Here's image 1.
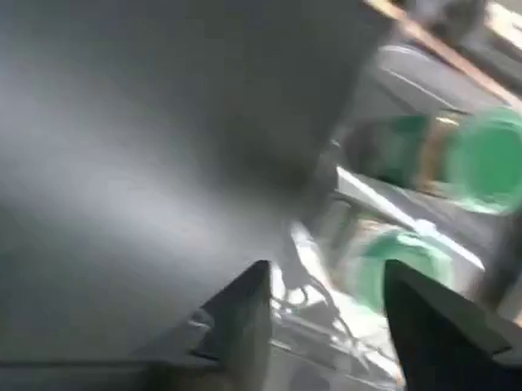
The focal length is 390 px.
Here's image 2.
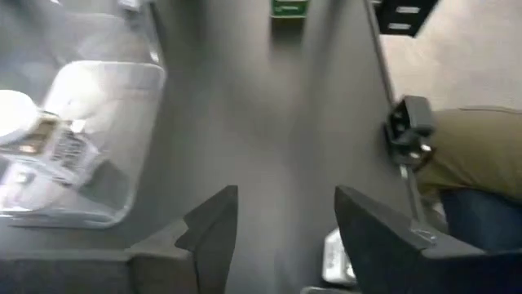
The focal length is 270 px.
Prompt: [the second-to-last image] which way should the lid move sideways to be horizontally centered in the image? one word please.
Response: left

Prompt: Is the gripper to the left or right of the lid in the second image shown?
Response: right

